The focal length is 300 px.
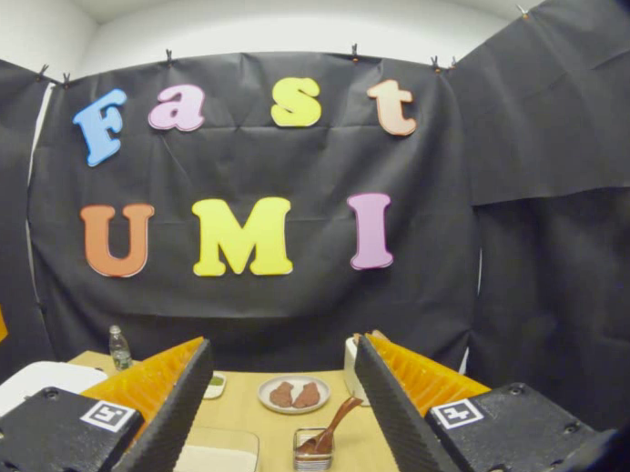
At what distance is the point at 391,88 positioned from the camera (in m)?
1.195

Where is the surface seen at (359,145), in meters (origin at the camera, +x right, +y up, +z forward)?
(0.186, 0.414, 1.133)

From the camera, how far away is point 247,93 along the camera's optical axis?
106.9cm

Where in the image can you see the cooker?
[42,382]

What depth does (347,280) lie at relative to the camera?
3.486 ft

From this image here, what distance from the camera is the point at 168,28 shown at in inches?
41.86

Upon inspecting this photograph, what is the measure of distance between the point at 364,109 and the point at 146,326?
4.410ft

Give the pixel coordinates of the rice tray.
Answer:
(218, 460)

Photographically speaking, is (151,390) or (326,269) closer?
(151,390)

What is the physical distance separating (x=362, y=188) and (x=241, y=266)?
0.568 meters

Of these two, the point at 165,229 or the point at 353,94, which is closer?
the point at 165,229

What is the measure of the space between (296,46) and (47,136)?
1.264 metres

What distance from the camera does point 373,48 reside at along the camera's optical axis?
4.117 feet

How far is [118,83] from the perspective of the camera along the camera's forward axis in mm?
911

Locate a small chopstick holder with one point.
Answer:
(311, 452)

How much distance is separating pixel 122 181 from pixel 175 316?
618 mm

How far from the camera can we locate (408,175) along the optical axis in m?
1.129

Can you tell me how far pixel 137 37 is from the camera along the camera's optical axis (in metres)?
1.017

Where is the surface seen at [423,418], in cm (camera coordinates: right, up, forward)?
(3.7, -6.5, 7.1)

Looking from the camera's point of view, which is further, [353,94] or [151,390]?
[353,94]
